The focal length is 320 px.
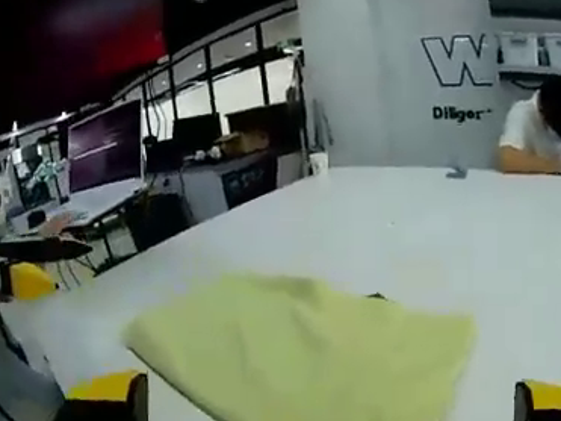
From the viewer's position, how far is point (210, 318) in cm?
38.8

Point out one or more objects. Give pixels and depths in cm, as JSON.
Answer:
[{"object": "folded pale yellow cloth garment", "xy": [307, 370], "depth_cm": 27.4}]

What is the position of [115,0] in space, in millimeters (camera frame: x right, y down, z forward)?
(-446, -547, 619)

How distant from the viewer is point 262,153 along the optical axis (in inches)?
102.63

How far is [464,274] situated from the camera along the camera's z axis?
373 mm

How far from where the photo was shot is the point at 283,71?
12.273 feet

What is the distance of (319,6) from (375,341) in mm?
3040

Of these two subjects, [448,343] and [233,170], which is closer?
[448,343]

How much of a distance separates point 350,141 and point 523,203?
2.262 metres

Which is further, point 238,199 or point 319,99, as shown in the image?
point 319,99

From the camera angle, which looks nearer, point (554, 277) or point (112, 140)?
point (554, 277)

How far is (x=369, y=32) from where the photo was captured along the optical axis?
2.370 metres

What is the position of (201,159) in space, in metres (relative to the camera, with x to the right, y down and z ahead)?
(-0.659, -0.425, 2.595)

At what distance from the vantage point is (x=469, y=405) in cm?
18.6

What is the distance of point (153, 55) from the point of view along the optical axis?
0.671 meters

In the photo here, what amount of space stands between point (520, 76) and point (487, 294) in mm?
2376

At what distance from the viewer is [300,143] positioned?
2.877 meters

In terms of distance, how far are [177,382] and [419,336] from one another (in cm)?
25.2
